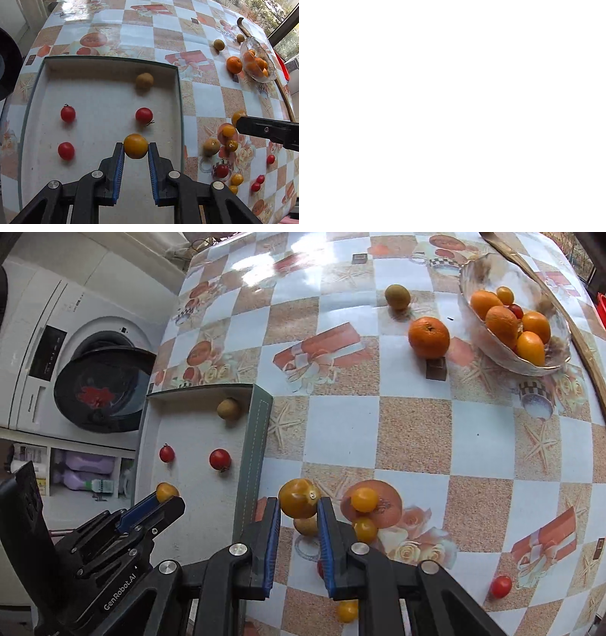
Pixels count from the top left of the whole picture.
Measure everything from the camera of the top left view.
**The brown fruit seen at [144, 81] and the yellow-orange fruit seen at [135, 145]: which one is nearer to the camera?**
yellow-orange fruit

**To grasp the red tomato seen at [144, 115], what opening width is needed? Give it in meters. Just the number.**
0.022

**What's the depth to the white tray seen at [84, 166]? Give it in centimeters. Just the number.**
17.1

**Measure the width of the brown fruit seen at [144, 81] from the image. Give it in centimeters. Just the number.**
2.6

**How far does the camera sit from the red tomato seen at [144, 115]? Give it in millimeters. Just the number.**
184

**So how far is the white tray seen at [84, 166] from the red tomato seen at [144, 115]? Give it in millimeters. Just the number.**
104

